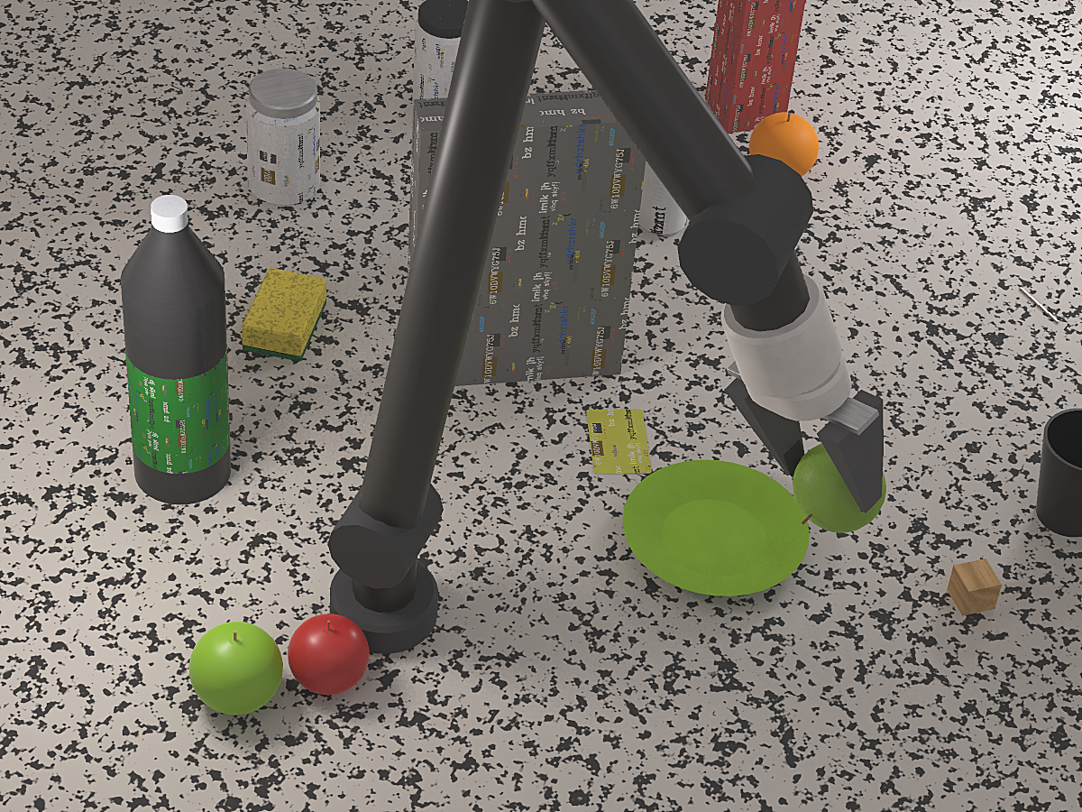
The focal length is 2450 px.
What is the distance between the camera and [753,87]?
2637 millimetres

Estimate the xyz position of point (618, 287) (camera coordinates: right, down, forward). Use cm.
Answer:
(7.3, -11.1, 230.1)

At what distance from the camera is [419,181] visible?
85.53 inches

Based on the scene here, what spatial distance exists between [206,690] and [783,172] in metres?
0.68

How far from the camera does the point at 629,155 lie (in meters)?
2.19

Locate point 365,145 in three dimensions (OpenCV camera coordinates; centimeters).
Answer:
(-18.7, -27.7, 261.5)

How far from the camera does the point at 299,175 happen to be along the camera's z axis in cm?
250.6

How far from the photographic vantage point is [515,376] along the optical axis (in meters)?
2.36

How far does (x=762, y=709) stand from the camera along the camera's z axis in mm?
2090

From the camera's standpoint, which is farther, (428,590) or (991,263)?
(991,263)

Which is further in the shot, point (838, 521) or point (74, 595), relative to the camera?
point (74, 595)

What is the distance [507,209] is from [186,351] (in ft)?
1.06

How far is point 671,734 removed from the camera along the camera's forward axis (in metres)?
2.06

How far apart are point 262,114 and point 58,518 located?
49.5cm

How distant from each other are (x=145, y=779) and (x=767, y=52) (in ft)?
3.53

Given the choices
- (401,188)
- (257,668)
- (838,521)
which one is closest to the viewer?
(838,521)

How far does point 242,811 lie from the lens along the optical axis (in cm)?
197.8
